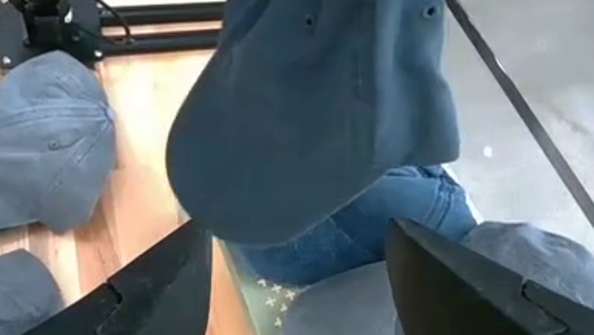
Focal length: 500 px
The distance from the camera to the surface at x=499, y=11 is 2473 millimeters.
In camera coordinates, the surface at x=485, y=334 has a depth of 72 millimeters.
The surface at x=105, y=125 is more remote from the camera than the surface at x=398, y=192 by 130 millimeters.
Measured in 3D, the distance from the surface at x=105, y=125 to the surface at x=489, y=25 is 2265 millimeters.
